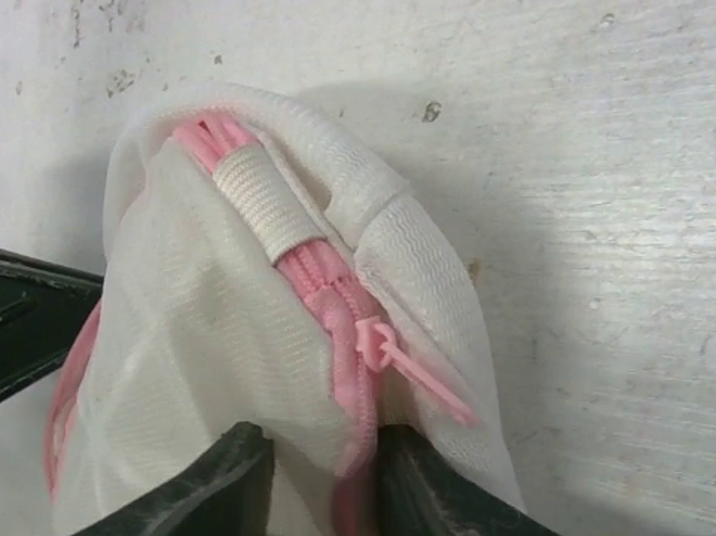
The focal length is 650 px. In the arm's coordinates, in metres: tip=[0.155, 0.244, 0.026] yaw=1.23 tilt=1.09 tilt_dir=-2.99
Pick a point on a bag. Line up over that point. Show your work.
Bag: pixel (289, 319)
Where the gripper would land: (384, 429)
Error right in the image ≈ 0.013 m, ignoring height (the point only appears left of the landing spot because of the viewpoint)
Error up in the image ≈ 0.025 m
Image right, in the arm's axes = (cos(yaw), sin(yaw)) = (cos(1.23), sin(1.23)) = (0.334, 0.942)
Image up, in the arm's axes = (-sin(yaw), cos(yaw)) = (-0.942, 0.334)
Move = error right × image right + error up × image up = 0.013 × (0.334, 0.942) + 0.025 × (-0.942, 0.334) = (-0.019, 0.021) m
Target = tip + move = (0.155, 0.244) + (-0.019, 0.021) = (0.136, 0.265) m
Length of the move = √((-0.019)² + 0.021²) = 0.028 m
Lined up already (within 0.02 m)? 0.028 ≥ 0.02, so no
